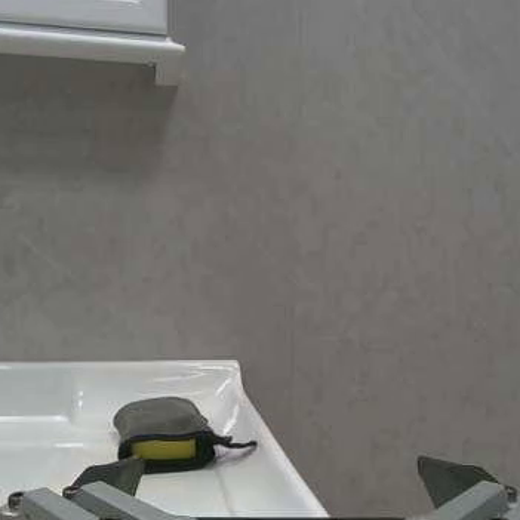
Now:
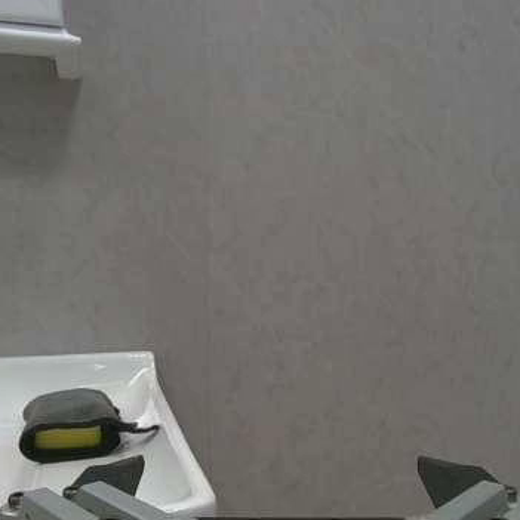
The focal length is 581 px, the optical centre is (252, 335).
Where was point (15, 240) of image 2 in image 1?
[108, 246]
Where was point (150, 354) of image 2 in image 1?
[235, 363]
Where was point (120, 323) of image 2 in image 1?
[207, 331]
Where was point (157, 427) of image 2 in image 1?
[255, 443]
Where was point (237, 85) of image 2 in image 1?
[332, 91]
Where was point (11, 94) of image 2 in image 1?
[109, 101]
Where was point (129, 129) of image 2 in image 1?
[222, 136]
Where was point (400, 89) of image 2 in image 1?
[499, 95]
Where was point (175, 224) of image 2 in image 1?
[264, 232]
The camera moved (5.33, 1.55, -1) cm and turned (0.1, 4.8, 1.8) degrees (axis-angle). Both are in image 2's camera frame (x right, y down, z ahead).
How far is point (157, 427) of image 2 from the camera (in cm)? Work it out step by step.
Match in image 1: (255, 443)
Lens distortion: small
With the camera's turn undone = (255, 443) rotated by (-0.1, -4.8, -1.8) degrees = (210, 445)
Shift in x = 210 - 157 = 53 px
Pixels from centre = 210 - 252 = -42 px
Depth = (focal length * move right - pixels from centre * move ahead) / shift = (581 * 5.33 - (-42) * (-1)) / 53 = (3096.73 - 42) / 53 = 3054.73 / 53 = 57.6 cm
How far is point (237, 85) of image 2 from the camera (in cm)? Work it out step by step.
Match in image 1: (332, 91)
Lens distortion: small
With the camera's turn undone = (332, 91) rotated by (-0.1, -4.8, -1.8) degrees = (275, 92)
Shift in x = 275 - 237 = 38 px
Pixels from centre = 275 - 252 = 23 px
Depth = (focal length * move right - pixels from centre * move ahead) / shift = (581 * 5.33 - 23 * (-1)) / 38 = (3096.73 - (-23)) / 38 = 3119.73 / 38 = 82.1 cm
